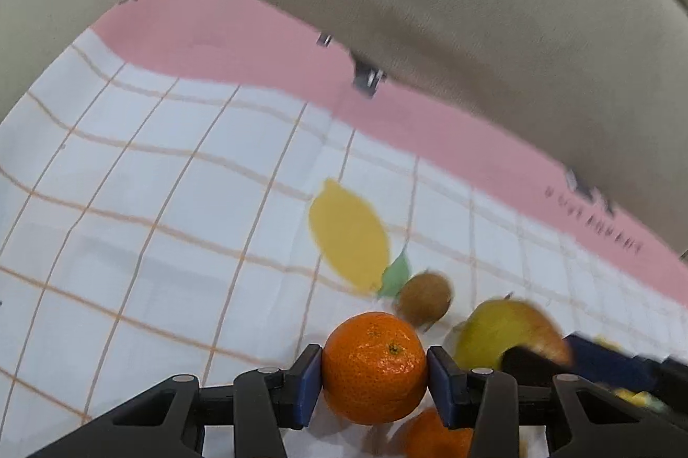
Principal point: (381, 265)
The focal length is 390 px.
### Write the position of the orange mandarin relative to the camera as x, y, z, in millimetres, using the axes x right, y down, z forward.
-1, 34, 128

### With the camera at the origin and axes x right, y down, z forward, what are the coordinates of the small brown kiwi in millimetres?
23, 20, 194

